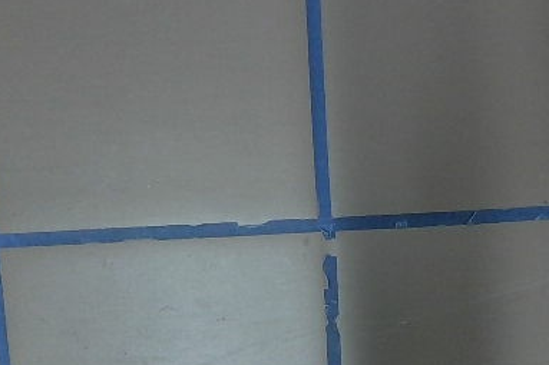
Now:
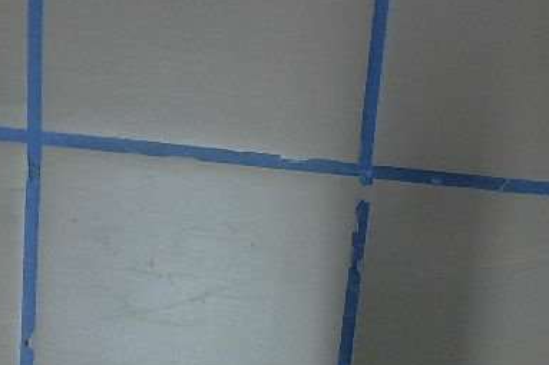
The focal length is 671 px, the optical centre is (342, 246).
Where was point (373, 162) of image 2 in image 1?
[333, 214]
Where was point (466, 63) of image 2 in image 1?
[412, 100]
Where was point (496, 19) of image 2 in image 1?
[436, 50]
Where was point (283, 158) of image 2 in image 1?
[240, 224]
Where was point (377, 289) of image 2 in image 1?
[360, 344]
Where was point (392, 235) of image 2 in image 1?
[365, 286]
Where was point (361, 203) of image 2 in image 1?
[328, 259]
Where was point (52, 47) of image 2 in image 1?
out of view
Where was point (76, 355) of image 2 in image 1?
out of view
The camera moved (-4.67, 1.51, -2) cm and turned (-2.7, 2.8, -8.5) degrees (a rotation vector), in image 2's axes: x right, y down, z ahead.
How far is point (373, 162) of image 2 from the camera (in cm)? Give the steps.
Match in image 1: (333, 214)
Lens distortion: small
With the camera's turn undone = (333, 214) rotated by (2.7, -2.8, 8.5) degrees = (307, 179)
Disparity in x = 307 - 373 = -66 px
Pixels from centre = 307 - 342 = -35 px
Depth = (focal length * move right - pixels from centre * move ahead) / disparity = (671 * (-4.67) - (-35) * (-2)) / (-66) = (-3133.57 - 70) / (-66) = -3203.57 / (-66) = 48.5 cm
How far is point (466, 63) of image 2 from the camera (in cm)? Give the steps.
Match in image 1: (412, 100)
Lens distortion: small
With the camera's turn undone = (412, 100) rotated by (2.7, -2.8, 8.5) degrees = (403, 77)
Disparity in x = 403 - 466 = -63 px
Pixels from centre = 403 - 342 = 61 px
Depth = (focal length * move right - pixels from centre * move ahead) / disparity = (671 * (-4.67) - 61 * (-2)) / (-63) = (-3133.57 - (-122)) / (-63) = -3011.57 / (-63) = 47.8 cm
